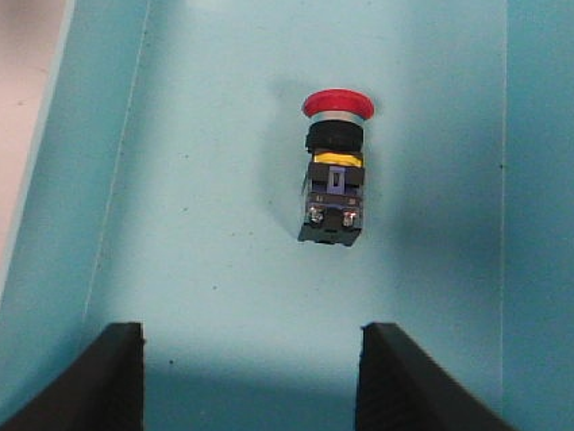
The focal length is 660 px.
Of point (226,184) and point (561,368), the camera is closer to point (561,368).
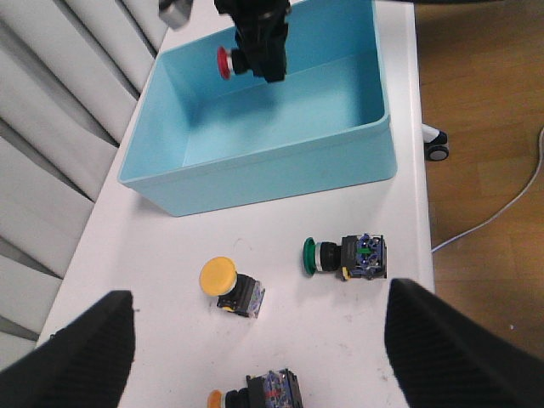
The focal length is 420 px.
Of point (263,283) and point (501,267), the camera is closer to point (263,283).
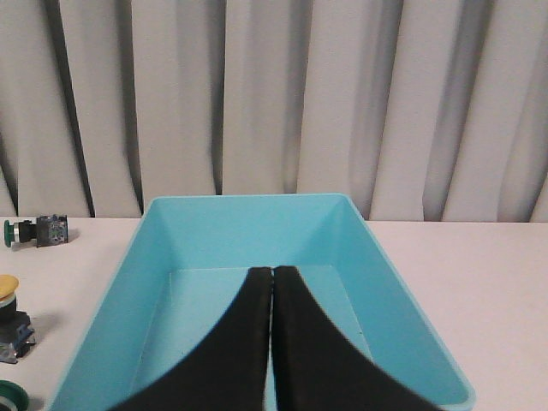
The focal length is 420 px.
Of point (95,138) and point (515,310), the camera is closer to point (515,310).
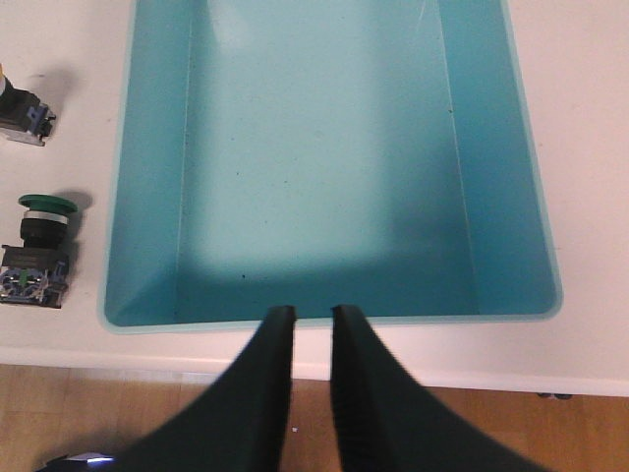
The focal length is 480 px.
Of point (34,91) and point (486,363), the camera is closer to point (486,363).
